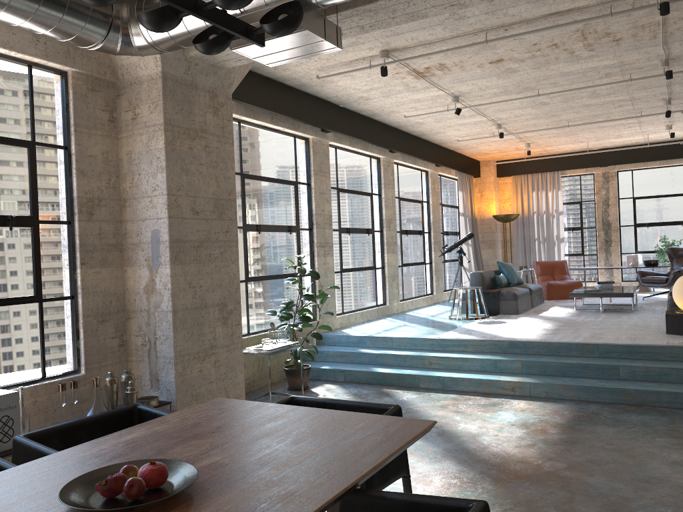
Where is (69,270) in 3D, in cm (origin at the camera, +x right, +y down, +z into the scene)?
(-227, 12, 492)

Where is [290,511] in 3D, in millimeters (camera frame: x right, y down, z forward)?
(-154, 769, 1783)

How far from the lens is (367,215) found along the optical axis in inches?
381

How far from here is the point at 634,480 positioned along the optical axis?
12.4 ft

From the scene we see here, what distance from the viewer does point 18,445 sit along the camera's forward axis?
9.02 ft

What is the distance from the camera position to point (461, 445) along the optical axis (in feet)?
15.1

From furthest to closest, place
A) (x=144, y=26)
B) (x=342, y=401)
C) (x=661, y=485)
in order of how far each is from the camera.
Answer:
(x=661, y=485)
(x=342, y=401)
(x=144, y=26)

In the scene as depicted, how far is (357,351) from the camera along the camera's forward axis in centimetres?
738

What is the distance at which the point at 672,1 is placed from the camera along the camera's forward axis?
508 cm

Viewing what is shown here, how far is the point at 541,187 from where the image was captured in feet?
46.0

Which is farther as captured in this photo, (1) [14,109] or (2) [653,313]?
(2) [653,313]

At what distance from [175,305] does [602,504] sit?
3518 millimetres

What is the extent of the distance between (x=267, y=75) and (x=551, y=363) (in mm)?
4518

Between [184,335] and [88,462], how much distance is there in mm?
2874

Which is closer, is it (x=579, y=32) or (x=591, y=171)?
(x=579, y=32)

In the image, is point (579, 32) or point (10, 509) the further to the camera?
point (579, 32)

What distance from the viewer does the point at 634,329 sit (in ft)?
23.4

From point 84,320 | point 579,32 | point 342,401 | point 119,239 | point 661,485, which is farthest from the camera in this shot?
point 579,32

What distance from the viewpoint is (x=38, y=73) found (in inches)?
187

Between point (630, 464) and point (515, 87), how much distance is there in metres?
5.36

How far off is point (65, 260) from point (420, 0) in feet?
11.4

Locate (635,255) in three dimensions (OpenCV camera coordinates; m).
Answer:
(6.20, -0.02, 12.46)

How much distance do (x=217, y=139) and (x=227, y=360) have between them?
211cm
